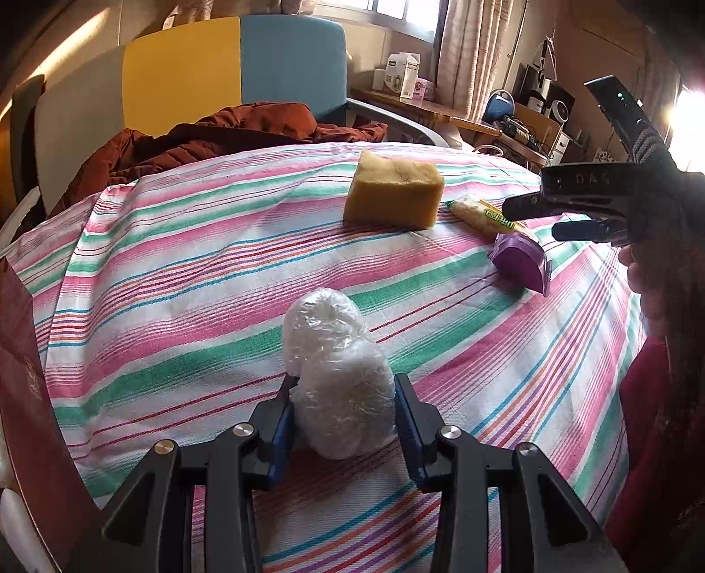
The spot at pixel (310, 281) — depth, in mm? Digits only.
167
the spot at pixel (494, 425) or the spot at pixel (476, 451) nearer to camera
spot at pixel (476, 451)
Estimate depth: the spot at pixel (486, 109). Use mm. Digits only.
1265
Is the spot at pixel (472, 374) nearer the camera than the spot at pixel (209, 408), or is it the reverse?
spot at pixel (209, 408)
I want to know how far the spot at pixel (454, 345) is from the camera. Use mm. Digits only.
149
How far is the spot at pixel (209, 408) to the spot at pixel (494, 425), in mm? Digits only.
140
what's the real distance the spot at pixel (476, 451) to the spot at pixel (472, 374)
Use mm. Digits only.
80
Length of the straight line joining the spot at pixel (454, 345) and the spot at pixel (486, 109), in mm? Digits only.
1958
